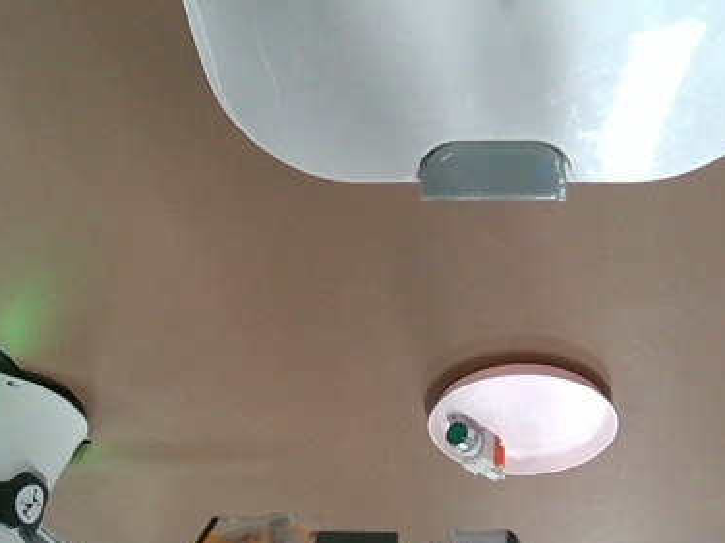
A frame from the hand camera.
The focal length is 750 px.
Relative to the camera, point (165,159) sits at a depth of 53.7 cm.
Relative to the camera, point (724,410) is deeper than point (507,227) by 14.1 cm.
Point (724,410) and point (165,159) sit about 54.9 cm from each other.
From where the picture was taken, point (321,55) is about 29.1 cm away.
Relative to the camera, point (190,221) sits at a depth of 57.9 cm.
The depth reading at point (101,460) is 88.3 cm.
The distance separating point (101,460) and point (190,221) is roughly 43.8 cm.
